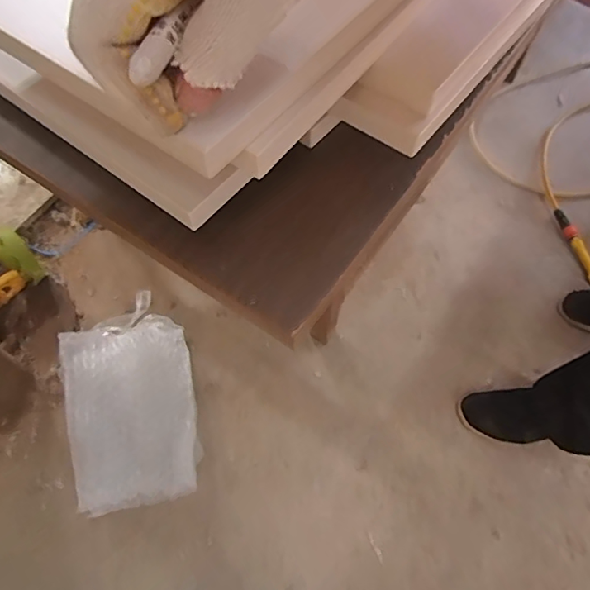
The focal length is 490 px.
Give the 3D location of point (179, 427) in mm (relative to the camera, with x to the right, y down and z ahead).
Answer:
(-209, 240, 877)

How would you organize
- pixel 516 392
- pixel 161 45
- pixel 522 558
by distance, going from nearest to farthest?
pixel 161 45 → pixel 522 558 → pixel 516 392

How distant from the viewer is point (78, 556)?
2.731 feet

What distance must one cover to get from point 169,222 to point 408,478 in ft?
2.415

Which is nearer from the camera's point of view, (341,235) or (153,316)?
(341,235)

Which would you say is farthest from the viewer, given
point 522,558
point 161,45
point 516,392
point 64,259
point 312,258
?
point 64,259

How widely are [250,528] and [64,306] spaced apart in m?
0.581

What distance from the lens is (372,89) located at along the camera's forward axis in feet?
1.028

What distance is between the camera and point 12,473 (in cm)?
87.6

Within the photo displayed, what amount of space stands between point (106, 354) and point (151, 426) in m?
0.174

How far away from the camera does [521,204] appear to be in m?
1.139

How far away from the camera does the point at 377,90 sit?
1.027ft

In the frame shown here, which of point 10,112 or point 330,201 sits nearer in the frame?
point 330,201

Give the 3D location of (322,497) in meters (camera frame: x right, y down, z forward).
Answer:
(0.050, 0.369, 0.886)

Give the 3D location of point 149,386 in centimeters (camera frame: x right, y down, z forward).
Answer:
(-27.6, 17.3, 91.8)

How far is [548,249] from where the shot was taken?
3.631 ft

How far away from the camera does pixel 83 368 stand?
91.8 centimetres

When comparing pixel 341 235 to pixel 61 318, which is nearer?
pixel 341 235

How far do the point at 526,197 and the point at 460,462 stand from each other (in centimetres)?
63.6

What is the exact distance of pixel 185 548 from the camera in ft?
2.744

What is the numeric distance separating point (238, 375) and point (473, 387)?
1.529ft

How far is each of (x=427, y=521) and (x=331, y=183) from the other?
725 millimetres

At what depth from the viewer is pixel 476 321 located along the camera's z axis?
1.023 m
